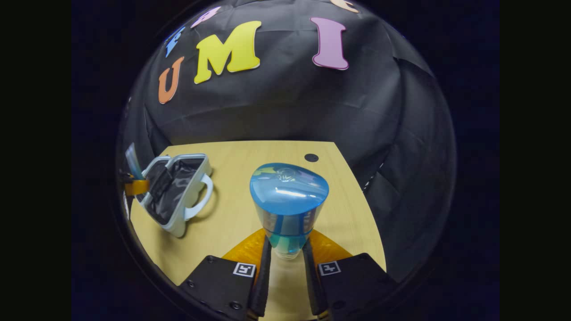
Q: Which sits closer to the camera, the point at (x=201, y=137) or the point at (x=336, y=248), in this frame?
A: Weighing the point at (x=201, y=137) against the point at (x=336, y=248) for camera distance, the nearer is the point at (x=336, y=248).
Q: If I'm looking through this camera, how far away is the point at (x=308, y=72)?
A: The point at (x=308, y=72) lies at roughly 18.1 inches from the camera.
Q: I want the one farther from the camera, the point at (x=376, y=115) or the point at (x=348, y=248).
A: For the point at (x=376, y=115) versus the point at (x=348, y=248), the deeper object is the point at (x=376, y=115).
Q: Give the depth of the point at (x=238, y=72) relative to the camera.
A: The distance from the camera to the point at (x=238, y=72) is 18.4 inches.
Q: From where this photo was taken, how far away is the point at (x=365, y=91)?
A: The image puts the point at (x=365, y=91) at a depth of 20.2 inches.
